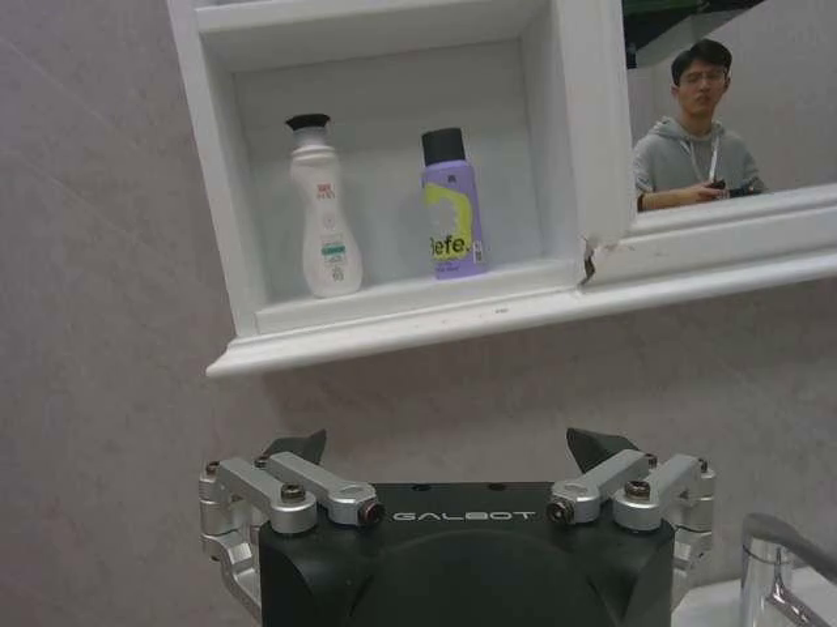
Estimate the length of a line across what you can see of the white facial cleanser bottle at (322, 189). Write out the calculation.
True size ~ 14.7 cm
Opposite edges: (313, 114), (336, 296)
Apparent size = sqrt((336 - 313)**2 + (296 - 114)**2) = 183 px
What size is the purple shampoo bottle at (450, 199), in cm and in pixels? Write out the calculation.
True size ~ 12.1 cm
Opposite edges: (441, 130), (461, 277)
Apparent size = sqrt((461 - 441)**2 + (277 - 130)**2) = 148 px
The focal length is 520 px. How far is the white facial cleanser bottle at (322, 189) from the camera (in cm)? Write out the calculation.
Distance = focal length * true size / apparent size = 520 * 14.7 / 183 = 41.8 cm
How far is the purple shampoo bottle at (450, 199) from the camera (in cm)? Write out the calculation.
Distance = focal length * true size / apparent size = 520 * 12.1 / 148 = 42.5 cm
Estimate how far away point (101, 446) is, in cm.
51.0
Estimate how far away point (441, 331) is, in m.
0.39
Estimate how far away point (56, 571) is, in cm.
52.8
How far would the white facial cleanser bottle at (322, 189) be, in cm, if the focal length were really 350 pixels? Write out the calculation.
Distance = focal length * true size / apparent size = 350 * 14.7 / 183 = 28.1 cm
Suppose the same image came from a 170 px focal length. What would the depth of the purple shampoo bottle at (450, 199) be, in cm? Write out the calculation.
Distance = focal length * true size / apparent size = 170 * 12.1 / 148 = 13.9 cm
